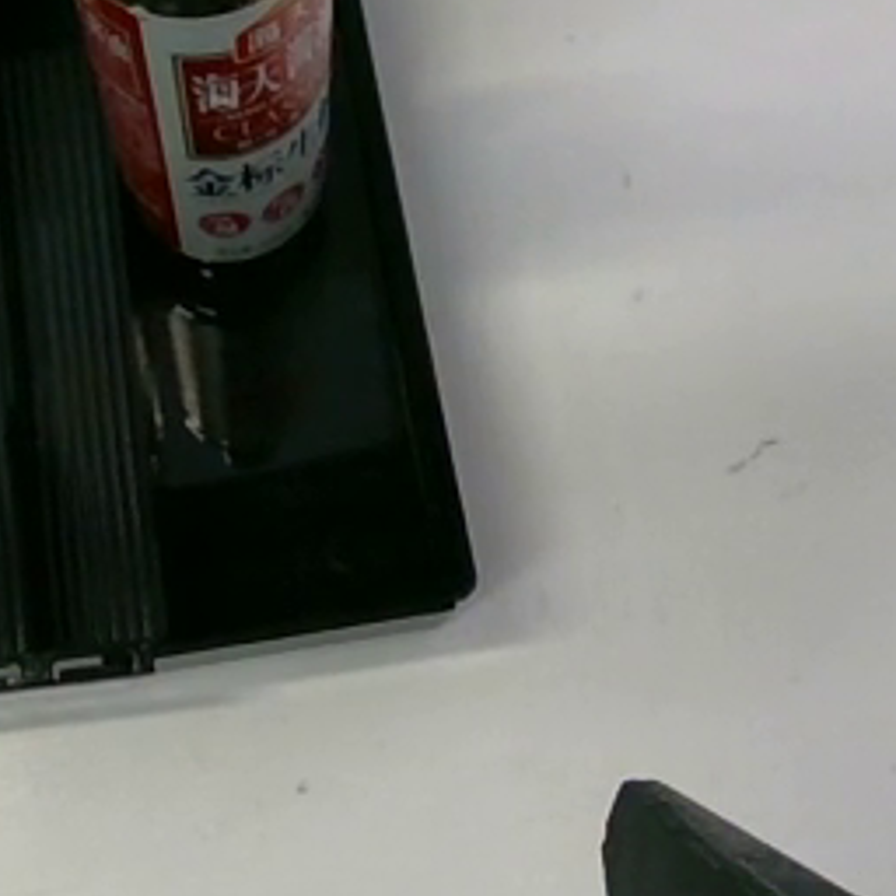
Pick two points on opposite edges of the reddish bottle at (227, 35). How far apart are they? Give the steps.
Physical span ≈ 5.9 cm
Edge pixels: (89, 35), (330, 35)
Span in pixels = 330 − 89 = 241 px
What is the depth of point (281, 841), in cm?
43.0
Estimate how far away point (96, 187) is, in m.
0.458
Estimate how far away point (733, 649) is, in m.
0.436
